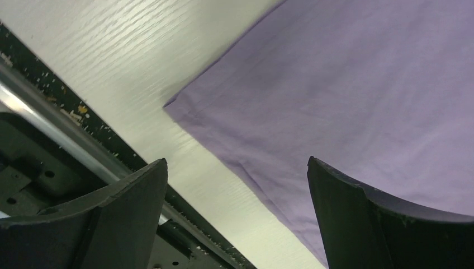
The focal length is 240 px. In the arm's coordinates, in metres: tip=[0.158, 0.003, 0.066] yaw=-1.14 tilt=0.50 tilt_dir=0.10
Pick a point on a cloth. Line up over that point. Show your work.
Cloth: at (340, 85)
Going straight down, the gripper lands at: (227, 135)
Offset right in the picture: about 0.087 m
Offset up in the picture: about 0.038 m
Picture right, in the arm's axes = (cos(yaw), sin(yaw)) = (cos(-1.14), sin(-1.14)) = (0.418, -0.909)
Picture up, in the arm's axes = (-sin(yaw), cos(yaw)) = (0.909, 0.418)
Move = offset right * picture right + offset up * picture up = 0.087 * (0.418, -0.909) + 0.038 * (0.909, 0.418) = (0.071, -0.063) m
New position = tip + move = (0.158, 0.003) + (0.071, -0.063) = (0.229, -0.060) m
Distance to move = sqrt(0.071^2 + (-0.063)^2) = 0.095 m
Lined up before the move (within 0.02 m)? 0.095 >= 0.02, so no
